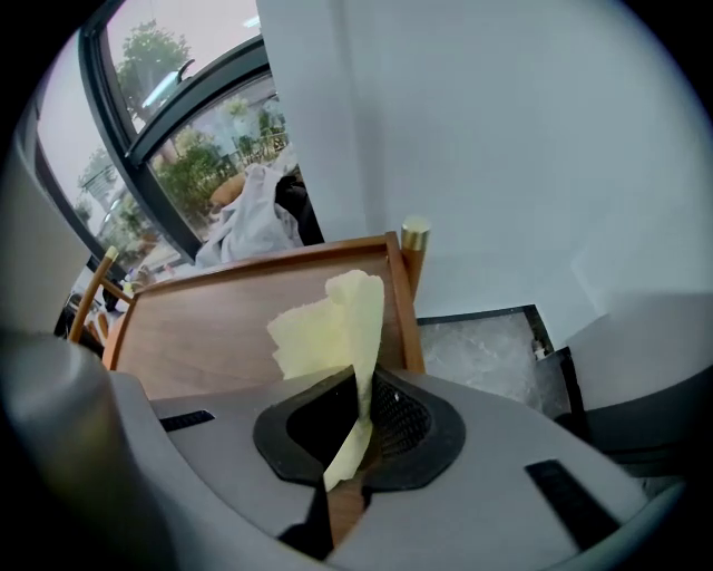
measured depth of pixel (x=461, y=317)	723 mm
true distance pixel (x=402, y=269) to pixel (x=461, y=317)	742 mm
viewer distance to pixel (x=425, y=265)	461 mm
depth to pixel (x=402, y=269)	142 mm
